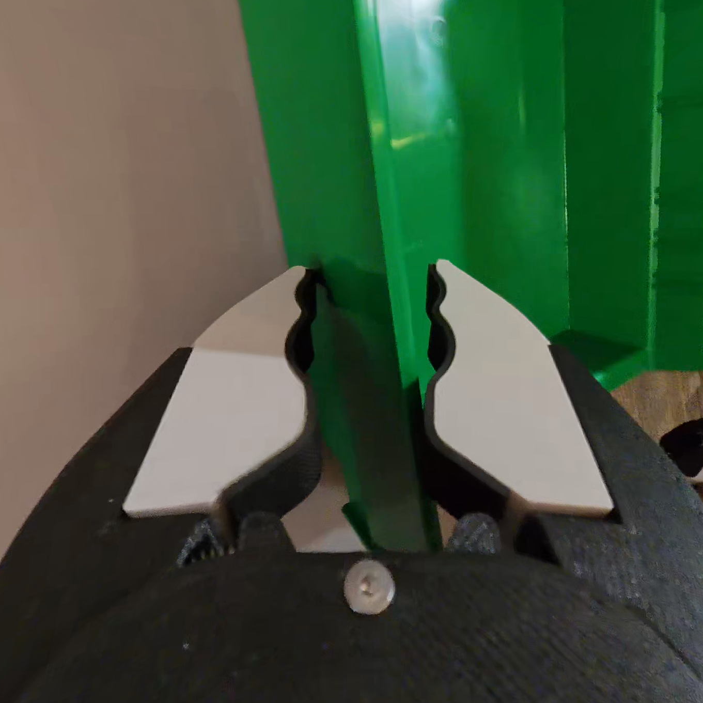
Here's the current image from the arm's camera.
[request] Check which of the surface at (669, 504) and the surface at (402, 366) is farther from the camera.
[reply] the surface at (402, 366)
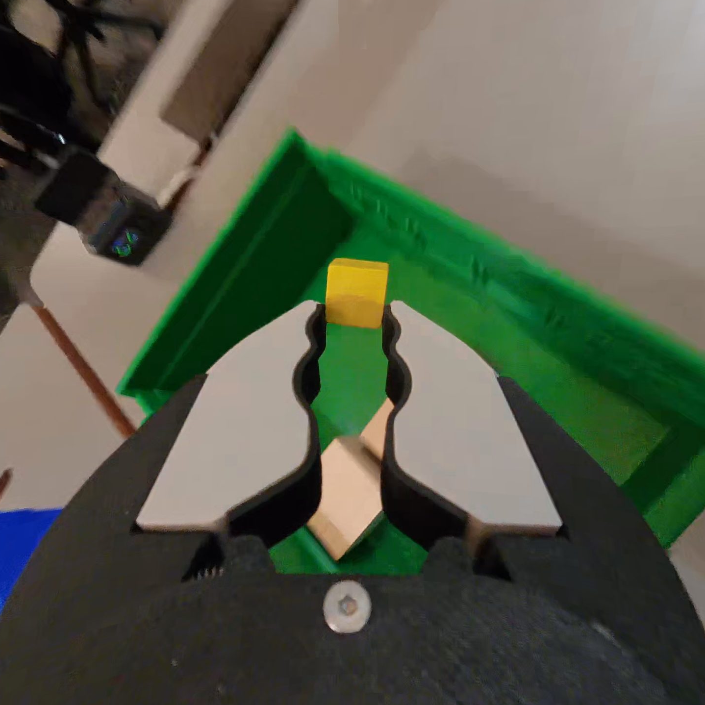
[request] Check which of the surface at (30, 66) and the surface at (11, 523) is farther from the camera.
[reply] the surface at (30, 66)
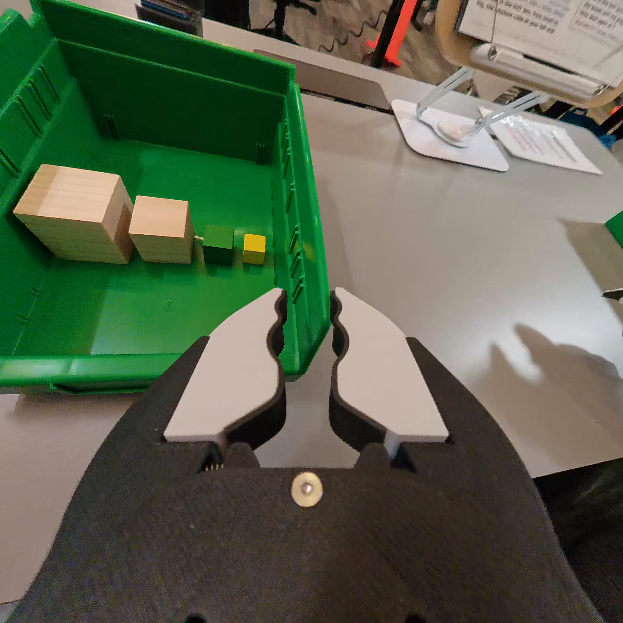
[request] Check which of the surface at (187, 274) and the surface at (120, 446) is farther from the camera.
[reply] the surface at (187, 274)
